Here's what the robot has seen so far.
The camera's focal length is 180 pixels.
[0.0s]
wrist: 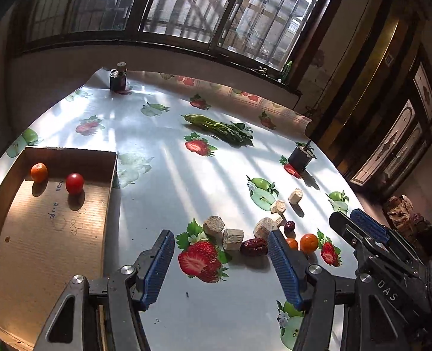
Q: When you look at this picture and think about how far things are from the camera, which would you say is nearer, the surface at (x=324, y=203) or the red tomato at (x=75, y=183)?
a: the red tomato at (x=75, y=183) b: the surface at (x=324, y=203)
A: a
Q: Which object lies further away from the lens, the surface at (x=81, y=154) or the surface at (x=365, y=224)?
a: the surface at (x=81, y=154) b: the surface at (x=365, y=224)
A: a
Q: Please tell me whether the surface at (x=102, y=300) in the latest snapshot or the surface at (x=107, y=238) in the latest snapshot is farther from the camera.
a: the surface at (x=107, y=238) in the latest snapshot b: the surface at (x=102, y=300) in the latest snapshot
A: a
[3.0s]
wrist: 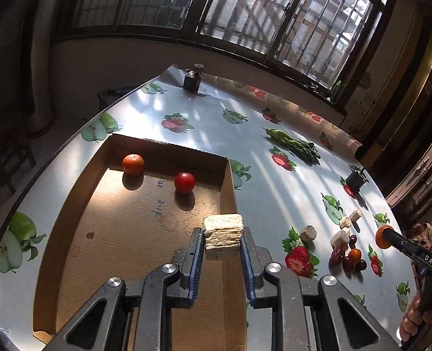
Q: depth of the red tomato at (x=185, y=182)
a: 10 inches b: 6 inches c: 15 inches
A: a
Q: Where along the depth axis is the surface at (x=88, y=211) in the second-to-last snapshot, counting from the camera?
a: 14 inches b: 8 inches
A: b
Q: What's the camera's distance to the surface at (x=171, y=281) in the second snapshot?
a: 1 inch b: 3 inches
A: b
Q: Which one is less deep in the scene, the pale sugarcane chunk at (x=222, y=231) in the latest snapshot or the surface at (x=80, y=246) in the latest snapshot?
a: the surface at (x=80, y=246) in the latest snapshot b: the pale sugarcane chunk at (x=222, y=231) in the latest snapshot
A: b
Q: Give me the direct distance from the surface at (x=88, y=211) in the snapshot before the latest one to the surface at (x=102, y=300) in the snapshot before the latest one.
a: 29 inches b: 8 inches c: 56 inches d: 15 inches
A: b
